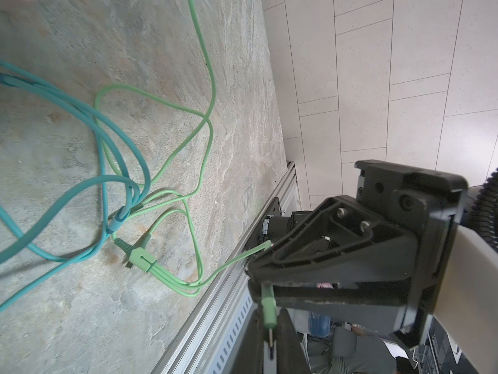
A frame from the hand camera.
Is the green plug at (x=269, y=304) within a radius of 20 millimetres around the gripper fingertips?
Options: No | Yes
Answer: Yes
